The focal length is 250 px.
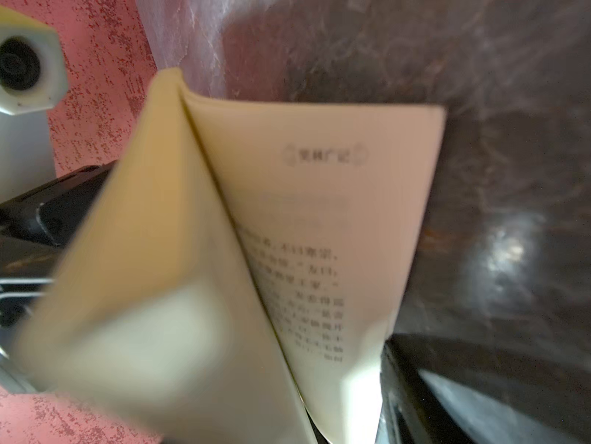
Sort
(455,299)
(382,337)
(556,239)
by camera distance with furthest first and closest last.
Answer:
(382,337) > (455,299) > (556,239)

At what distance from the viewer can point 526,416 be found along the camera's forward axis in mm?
54

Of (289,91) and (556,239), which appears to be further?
(289,91)

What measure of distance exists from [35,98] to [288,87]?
117 millimetres

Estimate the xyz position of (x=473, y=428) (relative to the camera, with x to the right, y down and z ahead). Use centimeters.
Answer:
(5.2, 5.6, 6.9)

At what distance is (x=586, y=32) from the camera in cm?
3.0

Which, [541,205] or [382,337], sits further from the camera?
[382,337]

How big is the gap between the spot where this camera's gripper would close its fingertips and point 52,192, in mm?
153

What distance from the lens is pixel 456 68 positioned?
44 millimetres

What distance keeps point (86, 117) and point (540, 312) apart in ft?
1.676

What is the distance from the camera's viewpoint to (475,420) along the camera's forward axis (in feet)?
0.223

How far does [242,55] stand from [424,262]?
0.118 meters

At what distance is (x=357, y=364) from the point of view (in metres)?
0.097

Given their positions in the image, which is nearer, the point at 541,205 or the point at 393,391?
the point at 541,205

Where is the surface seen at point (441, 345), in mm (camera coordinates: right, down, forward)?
(43, 33, 70)

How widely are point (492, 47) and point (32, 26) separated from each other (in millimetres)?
167

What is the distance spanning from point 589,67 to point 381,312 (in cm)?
7.1

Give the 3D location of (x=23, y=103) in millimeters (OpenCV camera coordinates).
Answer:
(-118, -49, 117)

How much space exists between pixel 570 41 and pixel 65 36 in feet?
1.725

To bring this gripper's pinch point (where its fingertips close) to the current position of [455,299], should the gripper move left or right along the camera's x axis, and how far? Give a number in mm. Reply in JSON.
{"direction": "right", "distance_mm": 35}

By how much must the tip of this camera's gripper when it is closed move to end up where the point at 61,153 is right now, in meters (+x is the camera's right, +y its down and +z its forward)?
(-0.335, -0.139, 0.280)

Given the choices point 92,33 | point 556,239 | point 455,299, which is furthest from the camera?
point 92,33

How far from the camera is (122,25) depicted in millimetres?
383

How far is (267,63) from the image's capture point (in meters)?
0.102

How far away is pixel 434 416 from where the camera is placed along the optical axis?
6.4 centimetres

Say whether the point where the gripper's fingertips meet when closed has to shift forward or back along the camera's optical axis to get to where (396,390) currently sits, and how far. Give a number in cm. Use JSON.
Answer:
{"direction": "back", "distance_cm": 2.3}

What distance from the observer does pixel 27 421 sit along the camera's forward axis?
404 millimetres
